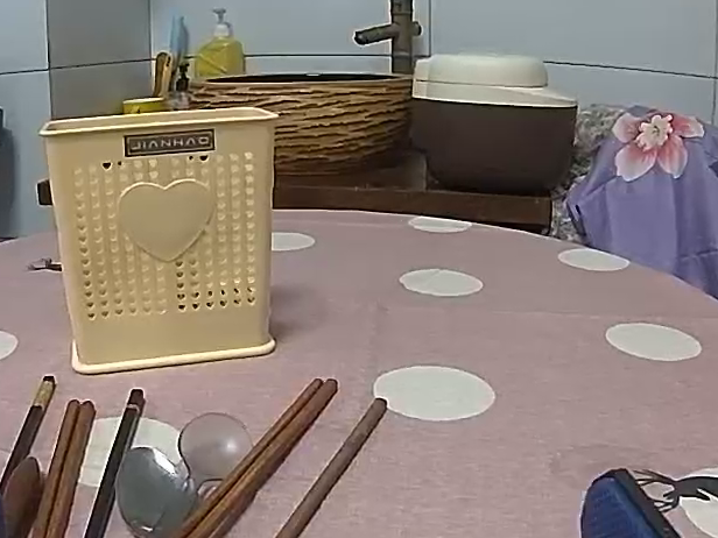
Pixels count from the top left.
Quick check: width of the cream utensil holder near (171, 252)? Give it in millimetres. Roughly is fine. 130 mm.
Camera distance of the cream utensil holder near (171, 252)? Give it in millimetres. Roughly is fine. 433 mm.
